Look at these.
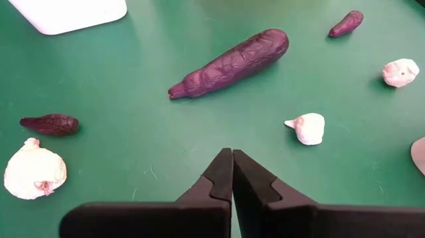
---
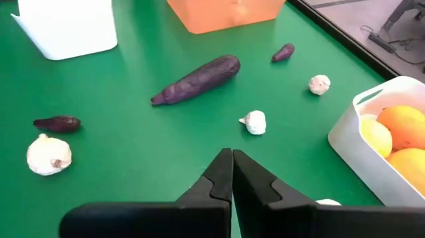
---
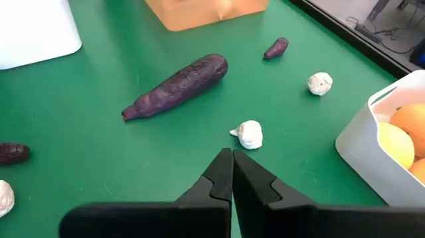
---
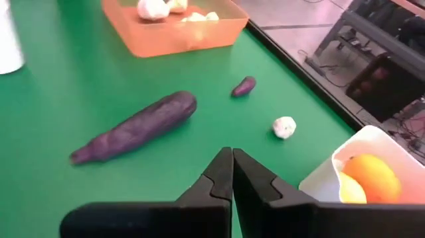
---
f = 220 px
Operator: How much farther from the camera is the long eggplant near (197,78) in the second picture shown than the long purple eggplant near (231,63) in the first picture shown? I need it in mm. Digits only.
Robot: 91
